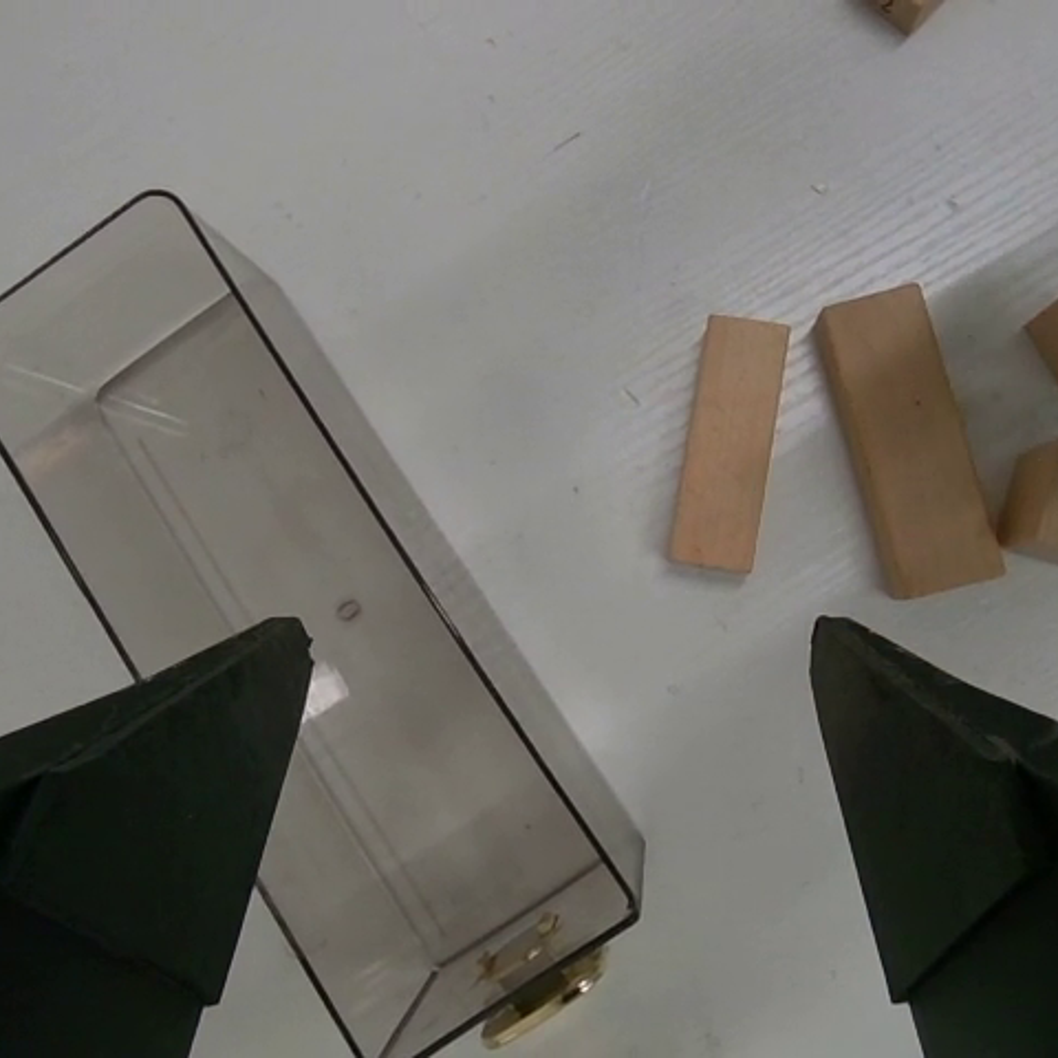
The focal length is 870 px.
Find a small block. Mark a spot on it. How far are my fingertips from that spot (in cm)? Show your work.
Where the fingertips would meet: at (552, 635), depth ≈ 14.9 cm
Small block: at (743, 351), depth ≈ 25.5 cm
Forward = object depth − fingertip depth = 25.5 − 14.9 = 10.6 cm
Right of the fingertips ≈ 5.2 cm
Down from the fingertips ≈ -7.2 cm
Total distance = √(forward² + right² + down²) = √(10.6² + 5.2² + (-7.2)²) = 13.8 cm
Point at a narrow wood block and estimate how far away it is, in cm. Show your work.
Pixel: (880, 353)
Opposite edges: (865, 298), (950, 588)
Size in the image = √((950 − 865)² + (588 − 298)²) = 302 px
Actual size ≈ 8.8 cm
Depth = focal length × actual size ÷ size in the image = 870 × 8.8 ÷ 302 = 25.4 cm
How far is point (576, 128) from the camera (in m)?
0.280
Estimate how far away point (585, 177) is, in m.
0.278
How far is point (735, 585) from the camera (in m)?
0.264
